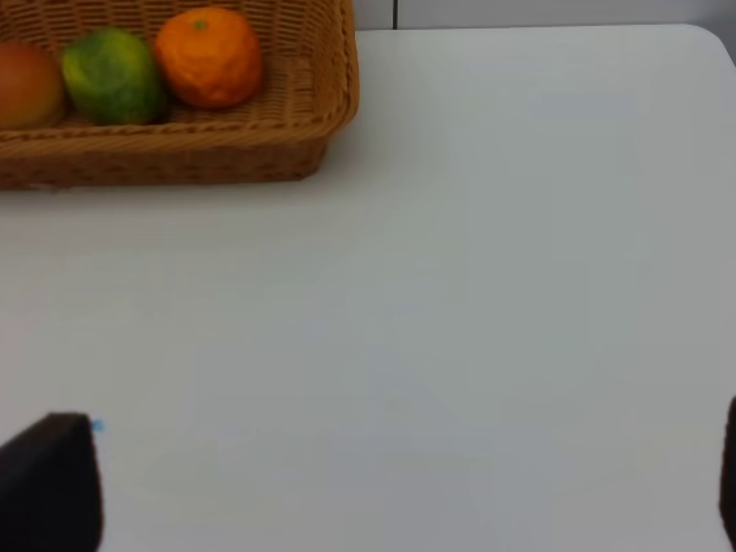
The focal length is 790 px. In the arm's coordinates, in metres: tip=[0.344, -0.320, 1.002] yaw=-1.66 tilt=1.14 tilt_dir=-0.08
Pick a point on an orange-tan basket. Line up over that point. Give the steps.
Orange-tan basket: at (273, 137)
Going straight down, the gripper lands: below the image
Error right in the image ≈ -0.062 m
Error up in the image ≈ 0.308 m
Image right, in the arm's axes = (cos(yaw), sin(yaw)) = (cos(-1.66), sin(-1.66)) = (-0.089, -0.996)
Image up, in the arm's axes = (-sin(yaw), cos(yaw)) = (0.996, -0.089)
Move = error right × image right + error up × image up = -0.062 × (-0.089, -0.996) + 0.308 × (0.996, -0.089) = (0.312, 0.034) m
New position = tip + move = (0.344, -0.320) + (0.312, 0.034) = (0.656, -0.286) m
Distance to move = √(0.312² + 0.034²) = 0.314 m
Lined up to begin with (within 0.02 m)? 0.314 ≥ 0.02, so no
